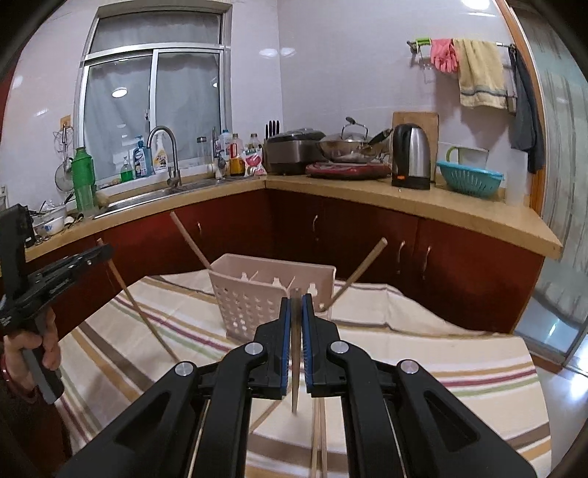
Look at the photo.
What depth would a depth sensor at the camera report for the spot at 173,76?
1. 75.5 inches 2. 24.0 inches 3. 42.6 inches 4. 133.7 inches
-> 3
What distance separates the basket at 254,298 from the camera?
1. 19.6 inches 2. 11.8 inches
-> 2
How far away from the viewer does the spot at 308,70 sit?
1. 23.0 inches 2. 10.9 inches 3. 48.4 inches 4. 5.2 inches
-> 3
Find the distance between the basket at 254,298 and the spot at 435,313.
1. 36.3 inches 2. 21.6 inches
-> 2
